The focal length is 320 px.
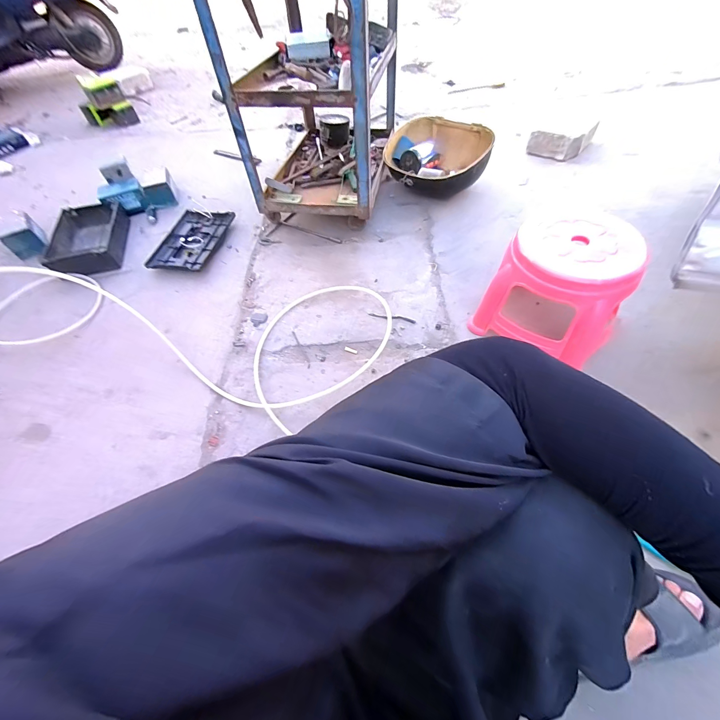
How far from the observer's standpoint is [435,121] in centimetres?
120.3

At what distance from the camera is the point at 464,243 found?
106.3 cm

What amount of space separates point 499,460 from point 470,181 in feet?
4.06

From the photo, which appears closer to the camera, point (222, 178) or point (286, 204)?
point (286, 204)

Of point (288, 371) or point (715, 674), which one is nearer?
point (715, 674)

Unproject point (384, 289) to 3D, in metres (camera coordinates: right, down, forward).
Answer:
(0.076, -0.218, 0.992)

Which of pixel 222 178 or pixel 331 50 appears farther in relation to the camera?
pixel 222 178

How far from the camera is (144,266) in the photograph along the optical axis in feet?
3.55

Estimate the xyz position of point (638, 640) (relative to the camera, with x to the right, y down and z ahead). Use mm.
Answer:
(383, 384, 440)

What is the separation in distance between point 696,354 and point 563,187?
2.438 feet

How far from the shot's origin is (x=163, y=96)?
6.389 ft

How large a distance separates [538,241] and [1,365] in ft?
4.62

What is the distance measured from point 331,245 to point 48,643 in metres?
1.14

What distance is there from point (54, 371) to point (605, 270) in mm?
1340

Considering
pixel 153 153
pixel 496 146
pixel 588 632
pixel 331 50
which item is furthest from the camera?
pixel 153 153

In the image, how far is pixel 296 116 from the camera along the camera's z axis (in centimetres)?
177.6

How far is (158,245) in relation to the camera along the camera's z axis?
44.32 inches

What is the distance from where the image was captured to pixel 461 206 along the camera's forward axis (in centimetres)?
116.2

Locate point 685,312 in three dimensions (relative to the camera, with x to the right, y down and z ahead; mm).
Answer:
(779, -113, 768)

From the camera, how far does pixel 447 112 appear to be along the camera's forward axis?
4.947 ft

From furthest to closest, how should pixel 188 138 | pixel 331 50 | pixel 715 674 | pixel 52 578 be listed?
pixel 188 138 > pixel 331 50 > pixel 715 674 > pixel 52 578

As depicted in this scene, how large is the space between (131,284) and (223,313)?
37.3 cm

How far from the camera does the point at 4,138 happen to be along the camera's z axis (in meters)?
1.58
